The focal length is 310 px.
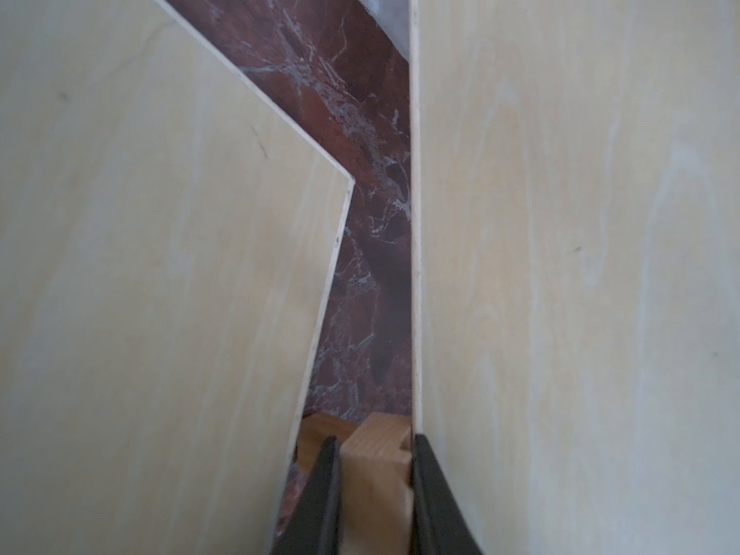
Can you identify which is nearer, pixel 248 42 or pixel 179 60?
pixel 179 60

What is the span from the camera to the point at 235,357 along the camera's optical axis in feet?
0.275

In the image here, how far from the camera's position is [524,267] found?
9.6cm

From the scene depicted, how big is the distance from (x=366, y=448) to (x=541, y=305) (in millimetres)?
64

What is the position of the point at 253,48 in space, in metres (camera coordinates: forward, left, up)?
(0.119, 0.044, 0.082)

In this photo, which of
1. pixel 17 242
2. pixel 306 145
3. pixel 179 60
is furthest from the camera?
pixel 306 145

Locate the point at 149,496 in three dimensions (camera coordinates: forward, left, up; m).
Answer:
(0.067, 0.047, -0.043)

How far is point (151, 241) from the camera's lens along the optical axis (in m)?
0.074

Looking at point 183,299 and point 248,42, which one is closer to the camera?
point 183,299

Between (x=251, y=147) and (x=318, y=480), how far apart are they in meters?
0.089

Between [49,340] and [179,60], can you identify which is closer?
[49,340]

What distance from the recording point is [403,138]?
17.7 centimetres

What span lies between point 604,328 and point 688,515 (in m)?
0.052

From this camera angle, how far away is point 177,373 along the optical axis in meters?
0.074

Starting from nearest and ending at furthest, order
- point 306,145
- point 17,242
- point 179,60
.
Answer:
1. point 17,242
2. point 179,60
3. point 306,145

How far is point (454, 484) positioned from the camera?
9.5cm

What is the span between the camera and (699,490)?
0.085 metres

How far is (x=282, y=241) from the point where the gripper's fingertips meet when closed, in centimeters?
6.8

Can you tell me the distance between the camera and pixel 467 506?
0.094 m

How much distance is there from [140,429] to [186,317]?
0.078 feet

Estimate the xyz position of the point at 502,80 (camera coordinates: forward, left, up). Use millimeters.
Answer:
(104, -45, 62)

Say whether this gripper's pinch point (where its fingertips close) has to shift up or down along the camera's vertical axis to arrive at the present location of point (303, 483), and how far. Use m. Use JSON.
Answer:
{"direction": "down", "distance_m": 0.028}

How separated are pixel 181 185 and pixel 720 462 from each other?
16.3cm

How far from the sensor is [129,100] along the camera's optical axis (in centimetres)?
7.5

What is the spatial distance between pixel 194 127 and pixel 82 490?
0.265ft

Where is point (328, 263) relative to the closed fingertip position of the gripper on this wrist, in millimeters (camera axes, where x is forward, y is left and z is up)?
(16, 17, 55)

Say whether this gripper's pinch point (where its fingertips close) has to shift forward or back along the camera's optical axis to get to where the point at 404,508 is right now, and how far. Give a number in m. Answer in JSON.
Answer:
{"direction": "back", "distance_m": 0.024}
